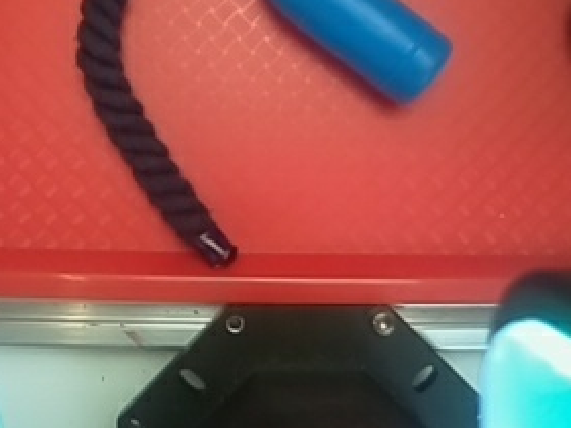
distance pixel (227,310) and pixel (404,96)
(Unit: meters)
0.113 meters.

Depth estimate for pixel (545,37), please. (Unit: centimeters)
29.2 centimeters.

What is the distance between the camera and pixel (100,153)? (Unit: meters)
0.279 meters.

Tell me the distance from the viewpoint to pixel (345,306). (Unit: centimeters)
28.1 centimeters.

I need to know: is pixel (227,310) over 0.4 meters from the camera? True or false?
False.

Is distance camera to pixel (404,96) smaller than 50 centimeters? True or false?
True.

